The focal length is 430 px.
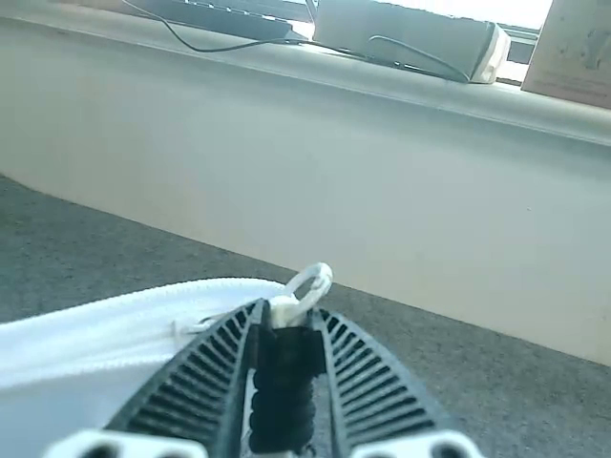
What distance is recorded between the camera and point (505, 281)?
490 millimetres

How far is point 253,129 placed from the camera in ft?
1.639

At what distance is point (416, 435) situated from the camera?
0.075 metres

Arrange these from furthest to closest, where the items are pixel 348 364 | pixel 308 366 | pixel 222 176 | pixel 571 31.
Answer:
pixel 222 176 → pixel 571 31 → pixel 308 366 → pixel 348 364

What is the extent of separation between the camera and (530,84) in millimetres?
395

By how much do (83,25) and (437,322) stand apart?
513 mm

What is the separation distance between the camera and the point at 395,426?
7.7cm

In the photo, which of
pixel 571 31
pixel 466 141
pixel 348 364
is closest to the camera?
pixel 348 364

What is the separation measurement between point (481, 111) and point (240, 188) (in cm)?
28.8

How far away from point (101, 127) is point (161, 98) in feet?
0.330

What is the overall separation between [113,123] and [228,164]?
0.524 ft

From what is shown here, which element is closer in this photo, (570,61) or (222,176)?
(570,61)

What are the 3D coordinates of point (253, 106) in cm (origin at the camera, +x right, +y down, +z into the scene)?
(-7.1, -14.0, 48.9)

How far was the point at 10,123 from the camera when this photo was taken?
1.923 ft

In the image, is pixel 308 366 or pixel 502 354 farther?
pixel 502 354

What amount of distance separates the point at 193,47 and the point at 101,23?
0.106 m

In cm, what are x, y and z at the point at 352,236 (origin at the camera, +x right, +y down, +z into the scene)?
(4.5, 0.8, 52.1)

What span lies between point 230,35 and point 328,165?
6.65 inches

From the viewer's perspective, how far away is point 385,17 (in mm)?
381

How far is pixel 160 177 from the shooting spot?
0.559 metres

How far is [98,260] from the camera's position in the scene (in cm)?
50.0

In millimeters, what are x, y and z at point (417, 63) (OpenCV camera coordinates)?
(91, -148, 386)

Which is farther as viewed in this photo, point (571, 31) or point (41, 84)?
point (41, 84)
